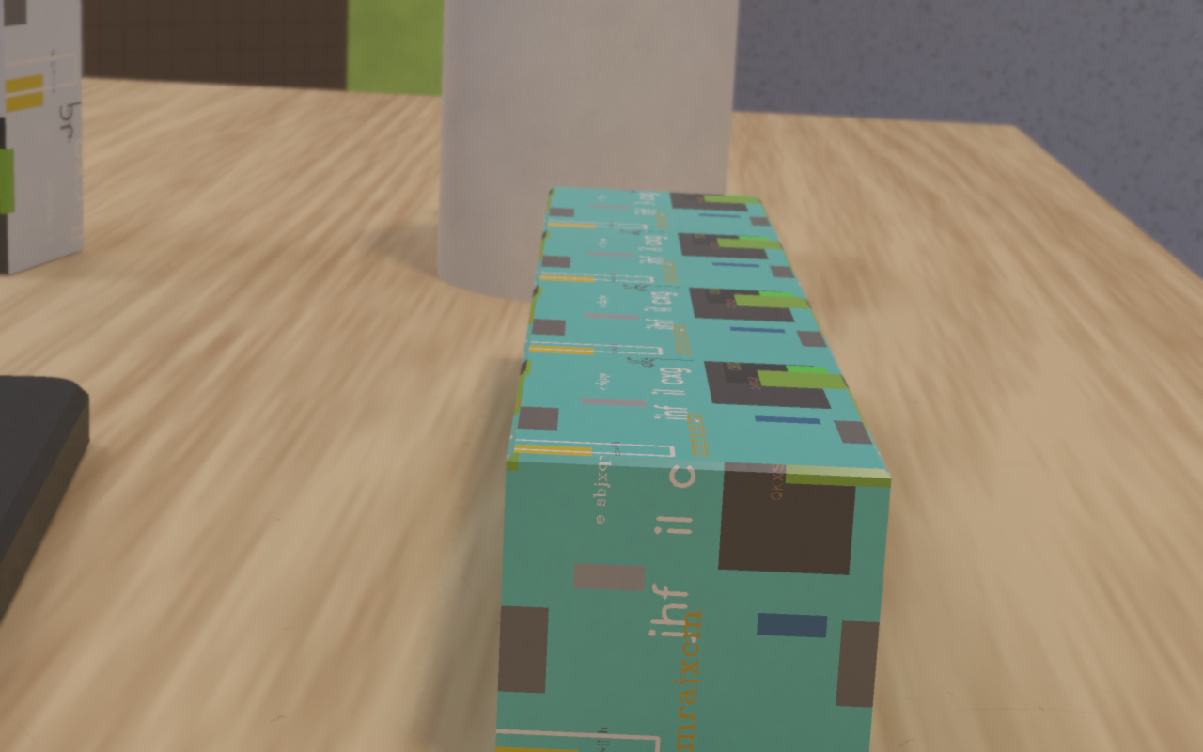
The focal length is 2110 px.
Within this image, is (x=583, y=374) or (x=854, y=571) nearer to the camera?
(x=854, y=571)

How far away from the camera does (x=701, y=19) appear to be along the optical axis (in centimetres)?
51.5

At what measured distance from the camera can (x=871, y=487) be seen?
0.240 m

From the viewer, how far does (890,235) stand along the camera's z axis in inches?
25.36

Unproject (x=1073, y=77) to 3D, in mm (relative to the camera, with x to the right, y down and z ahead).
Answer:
(910, -575, 4073)

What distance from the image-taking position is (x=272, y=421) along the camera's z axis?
403mm

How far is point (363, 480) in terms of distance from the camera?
0.368 metres

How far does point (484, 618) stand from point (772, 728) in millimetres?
68

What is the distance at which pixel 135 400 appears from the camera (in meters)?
0.413

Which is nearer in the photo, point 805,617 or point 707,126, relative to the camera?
point 805,617

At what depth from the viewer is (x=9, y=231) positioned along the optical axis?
1.705ft

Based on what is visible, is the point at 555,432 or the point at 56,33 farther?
the point at 56,33

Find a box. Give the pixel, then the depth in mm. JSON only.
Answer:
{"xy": [684, 494], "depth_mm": 240}

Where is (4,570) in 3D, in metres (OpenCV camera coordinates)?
(-0.082, 0.027, 0.290)

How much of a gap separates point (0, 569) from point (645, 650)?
3.82 inches

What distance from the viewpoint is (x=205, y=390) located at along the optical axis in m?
0.423

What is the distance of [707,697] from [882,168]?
564mm

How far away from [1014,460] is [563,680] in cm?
17.7
